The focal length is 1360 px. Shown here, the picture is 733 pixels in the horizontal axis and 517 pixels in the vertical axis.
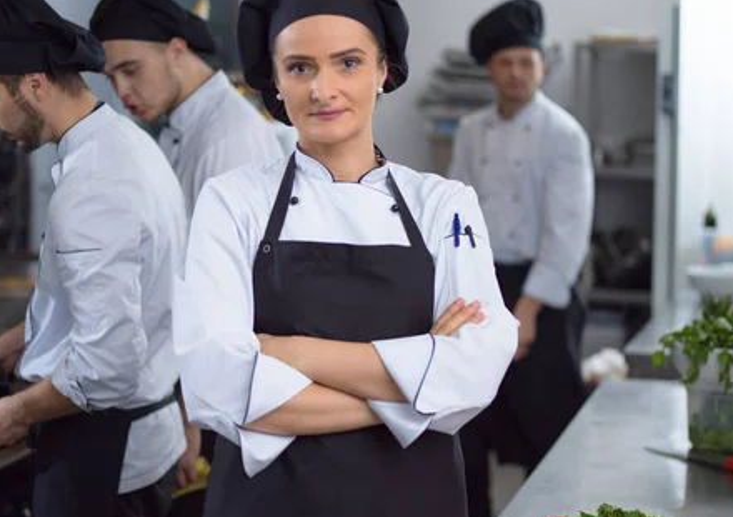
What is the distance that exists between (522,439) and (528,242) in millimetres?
650

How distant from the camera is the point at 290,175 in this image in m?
1.95

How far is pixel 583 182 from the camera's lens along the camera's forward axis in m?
4.47

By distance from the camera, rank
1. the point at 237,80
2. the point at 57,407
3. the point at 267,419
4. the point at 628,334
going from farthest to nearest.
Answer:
the point at 628,334, the point at 237,80, the point at 57,407, the point at 267,419

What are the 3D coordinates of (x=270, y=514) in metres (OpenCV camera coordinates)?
(-0.13, 0.35, 1.86)

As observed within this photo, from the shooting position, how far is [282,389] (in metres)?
1.80

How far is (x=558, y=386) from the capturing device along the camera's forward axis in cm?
442

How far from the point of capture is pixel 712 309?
2.85m

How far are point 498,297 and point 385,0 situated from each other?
0.45 m

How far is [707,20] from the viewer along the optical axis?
16.5 feet

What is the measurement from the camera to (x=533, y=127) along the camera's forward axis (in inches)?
179

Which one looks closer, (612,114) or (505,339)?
(505,339)

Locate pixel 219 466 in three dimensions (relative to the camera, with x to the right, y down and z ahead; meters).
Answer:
(-0.21, 0.30, 1.93)

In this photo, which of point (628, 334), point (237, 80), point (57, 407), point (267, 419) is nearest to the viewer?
point (267, 419)

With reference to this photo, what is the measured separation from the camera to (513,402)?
4.42m

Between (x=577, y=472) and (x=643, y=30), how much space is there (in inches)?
188

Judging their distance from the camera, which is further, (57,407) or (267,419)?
(57,407)

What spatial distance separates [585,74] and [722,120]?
1949 millimetres

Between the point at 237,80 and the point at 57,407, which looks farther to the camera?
the point at 237,80

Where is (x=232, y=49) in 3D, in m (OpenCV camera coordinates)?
(-0.42, -0.66, 4.30)

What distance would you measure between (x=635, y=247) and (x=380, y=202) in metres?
5.11

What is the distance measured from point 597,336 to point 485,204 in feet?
8.05

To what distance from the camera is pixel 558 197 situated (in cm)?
445
